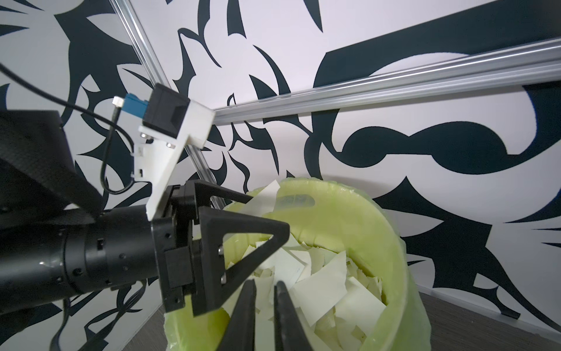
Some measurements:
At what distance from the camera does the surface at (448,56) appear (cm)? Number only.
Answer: 23.7
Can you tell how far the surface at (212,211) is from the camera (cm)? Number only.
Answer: 14.1
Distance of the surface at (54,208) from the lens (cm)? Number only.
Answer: 12.9
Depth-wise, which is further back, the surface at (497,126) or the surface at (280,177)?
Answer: surface at (280,177)
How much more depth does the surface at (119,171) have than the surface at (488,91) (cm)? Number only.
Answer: 28.0
